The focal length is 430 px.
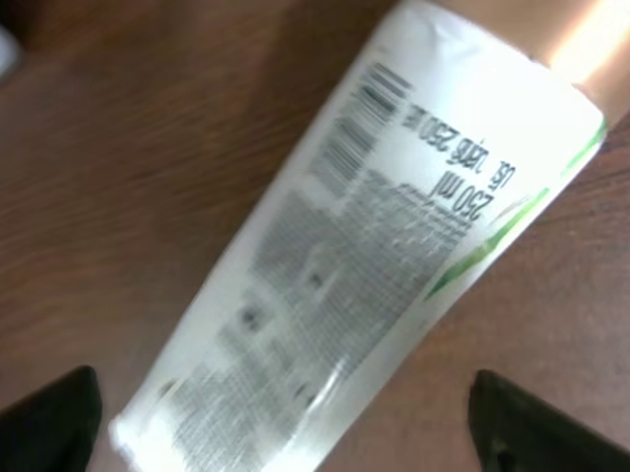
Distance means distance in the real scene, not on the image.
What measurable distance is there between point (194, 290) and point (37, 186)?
82mm

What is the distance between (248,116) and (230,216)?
0.111 feet

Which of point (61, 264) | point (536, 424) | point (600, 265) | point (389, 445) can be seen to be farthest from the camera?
point (61, 264)

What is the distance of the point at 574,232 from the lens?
0.383ft

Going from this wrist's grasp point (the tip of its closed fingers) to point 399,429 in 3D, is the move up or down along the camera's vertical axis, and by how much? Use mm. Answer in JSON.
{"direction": "down", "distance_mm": 28}

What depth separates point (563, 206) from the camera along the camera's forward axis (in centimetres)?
11.6

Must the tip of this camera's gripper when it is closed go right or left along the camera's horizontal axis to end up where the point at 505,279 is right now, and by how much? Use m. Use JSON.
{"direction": "right", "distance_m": 0.061}

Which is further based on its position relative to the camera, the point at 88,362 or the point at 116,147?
the point at 88,362

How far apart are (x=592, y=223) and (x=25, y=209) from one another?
20.1 centimetres

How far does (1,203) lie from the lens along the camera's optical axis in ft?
0.568

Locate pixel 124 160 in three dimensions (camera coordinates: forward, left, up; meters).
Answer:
(0.152, 0.071, 0.028)

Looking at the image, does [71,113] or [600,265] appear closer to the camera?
[600,265]

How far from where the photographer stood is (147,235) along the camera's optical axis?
15.5 cm

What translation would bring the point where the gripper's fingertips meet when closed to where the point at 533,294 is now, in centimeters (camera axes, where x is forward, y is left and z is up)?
(2.7, -6.7, 1.8)

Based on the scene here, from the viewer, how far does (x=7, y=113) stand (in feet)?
0.538

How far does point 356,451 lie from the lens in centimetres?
14.6

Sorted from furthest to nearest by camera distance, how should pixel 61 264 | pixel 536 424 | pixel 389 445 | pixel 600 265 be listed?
pixel 61 264 → pixel 389 445 → pixel 600 265 → pixel 536 424

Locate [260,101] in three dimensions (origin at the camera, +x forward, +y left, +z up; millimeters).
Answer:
(134, 17, 43)

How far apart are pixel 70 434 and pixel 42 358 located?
5.08 inches

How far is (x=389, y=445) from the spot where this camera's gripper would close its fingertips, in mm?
66

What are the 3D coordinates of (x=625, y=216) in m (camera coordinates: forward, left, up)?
(0.113, -0.078, 0.005)

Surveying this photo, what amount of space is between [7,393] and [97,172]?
12.5 cm

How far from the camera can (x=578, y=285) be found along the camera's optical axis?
0.119 meters

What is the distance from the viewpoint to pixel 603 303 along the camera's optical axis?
4.63 inches

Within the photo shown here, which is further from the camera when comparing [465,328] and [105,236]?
[105,236]

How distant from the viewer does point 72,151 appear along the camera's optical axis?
158mm
